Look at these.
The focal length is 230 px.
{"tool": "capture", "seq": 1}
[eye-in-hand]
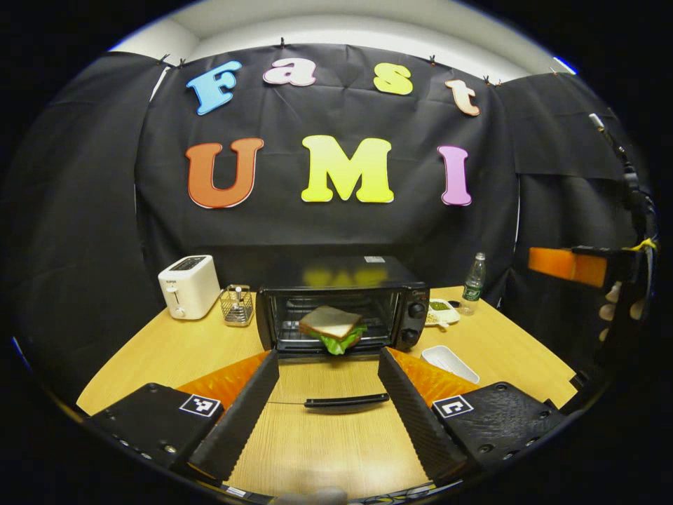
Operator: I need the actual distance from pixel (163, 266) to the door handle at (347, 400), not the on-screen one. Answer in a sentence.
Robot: The 3D distance between pixel (163, 266) and the door handle at (347, 400) comes to 896 mm.
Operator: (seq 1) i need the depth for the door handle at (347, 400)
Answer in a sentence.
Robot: The z-distance from the camera to the door handle at (347, 400) is 285 mm.
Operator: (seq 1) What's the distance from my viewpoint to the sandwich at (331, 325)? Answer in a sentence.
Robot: The z-distance from the camera to the sandwich at (331, 325) is 422 mm.
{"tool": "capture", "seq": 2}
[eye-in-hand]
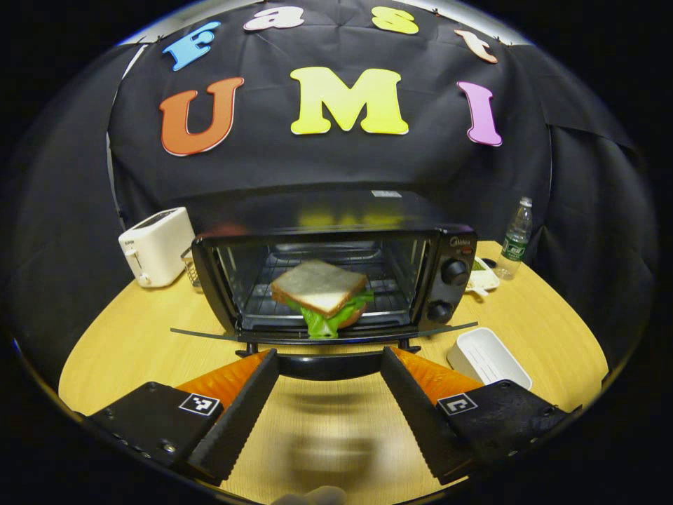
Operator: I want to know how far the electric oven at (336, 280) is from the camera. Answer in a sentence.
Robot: Judging by eye, the electric oven at (336, 280) is 292 mm from the camera.
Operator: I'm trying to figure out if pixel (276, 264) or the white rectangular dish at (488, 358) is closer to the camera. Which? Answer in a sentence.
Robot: Of pixel (276, 264) and the white rectangular dish at (488, 358), the one in front from the camera's view is the white rectangular dish at (488, 358).
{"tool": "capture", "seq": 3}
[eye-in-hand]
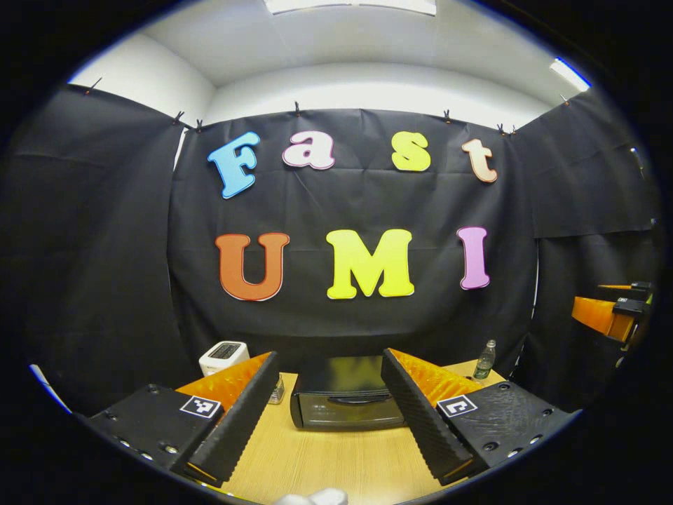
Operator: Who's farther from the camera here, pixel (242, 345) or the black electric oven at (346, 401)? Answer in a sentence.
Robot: Ranking pixel (242, 345) and the black electric oven at (346, 401) by depth, the farther comes out as pixel (242, 345).
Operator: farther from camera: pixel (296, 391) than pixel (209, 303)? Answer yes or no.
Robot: No
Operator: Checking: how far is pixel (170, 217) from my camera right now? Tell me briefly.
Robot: Pixel (170, 217) is at a depth of 807 mm.
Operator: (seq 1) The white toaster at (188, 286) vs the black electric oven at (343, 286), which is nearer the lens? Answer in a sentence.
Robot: Of the white toaster at (188, 286) and the black electric oven at (343, 286), nearest the camera position is the black electric oven.
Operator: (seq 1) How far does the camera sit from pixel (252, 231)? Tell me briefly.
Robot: Pixel (252, 231) appears at a camera distance of 753 mm.
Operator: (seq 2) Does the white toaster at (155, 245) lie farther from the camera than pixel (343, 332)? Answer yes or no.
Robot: Yes
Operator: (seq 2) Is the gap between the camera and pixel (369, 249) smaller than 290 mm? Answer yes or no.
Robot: No
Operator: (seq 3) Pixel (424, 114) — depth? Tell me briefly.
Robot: Pixel (424, 114) lies at roughly 887 mm from the camera.
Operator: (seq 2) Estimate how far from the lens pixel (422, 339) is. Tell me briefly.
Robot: The camera's distance to pixel (422, 339) comes out to 289 mm.
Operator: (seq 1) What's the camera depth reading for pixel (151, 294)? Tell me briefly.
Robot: Pixel (151, 294) lies at roughly 708 mm from the camera.
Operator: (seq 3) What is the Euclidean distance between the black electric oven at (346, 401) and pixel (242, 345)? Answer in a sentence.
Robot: The distance of the black electric oven at (346, 401) from pixel (242, 345) is about 477 mm.
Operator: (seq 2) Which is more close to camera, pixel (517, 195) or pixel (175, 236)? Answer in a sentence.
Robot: When pixel (517, 195) and pixel (175, 236) are compared by distance to the camera, the closer is pixel (175, 236).
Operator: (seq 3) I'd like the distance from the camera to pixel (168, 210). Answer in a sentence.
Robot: The estimated depth of pixel (168, 210) from the camera is 803 mm.
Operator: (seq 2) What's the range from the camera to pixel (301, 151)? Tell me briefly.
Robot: The image puts pixel (301, 151) at a depth of 550 mm.
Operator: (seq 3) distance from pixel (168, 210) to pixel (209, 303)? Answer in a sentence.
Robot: Measured in 3D, the distance from pixel (168, 210) to pixel (209, 303) is 523 mm.
